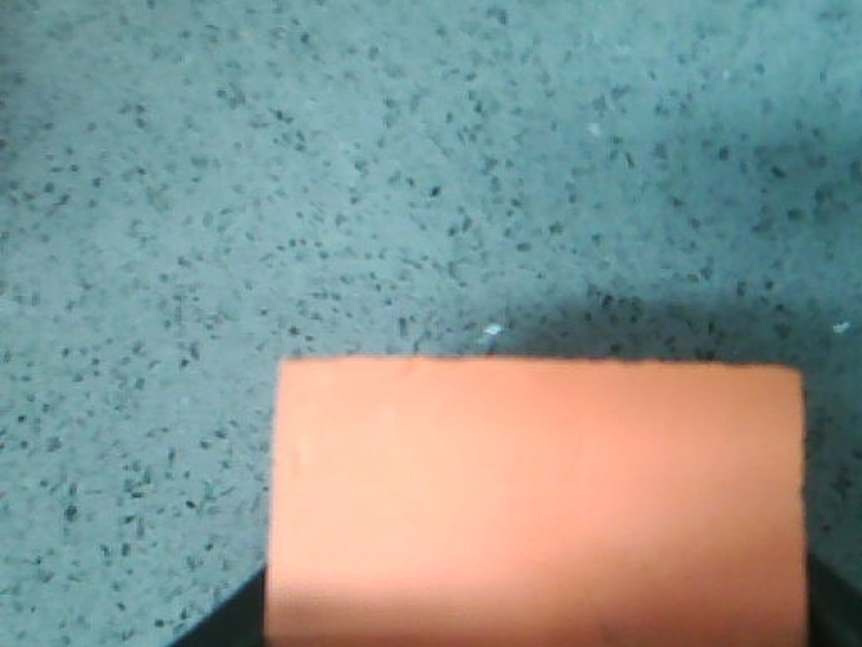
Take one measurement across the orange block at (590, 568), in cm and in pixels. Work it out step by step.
Actual span ~ 5.2 cm
Edges: (268, 568), (804, 568)
Span in the image = 804 - 268 = 536 px
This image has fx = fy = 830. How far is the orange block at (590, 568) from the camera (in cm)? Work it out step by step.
Distance from the camera = focal length * actual span / span in the image = 830 * 5.2 / 536 = 8.1 cm
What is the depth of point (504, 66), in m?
0.175
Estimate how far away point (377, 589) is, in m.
0.081
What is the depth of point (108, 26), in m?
0.188
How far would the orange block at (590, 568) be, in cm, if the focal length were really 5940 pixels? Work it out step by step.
Distance from the camera = focal length * actual span / span in the image = 5940 * 5.2 / 536 = 57.6 cm
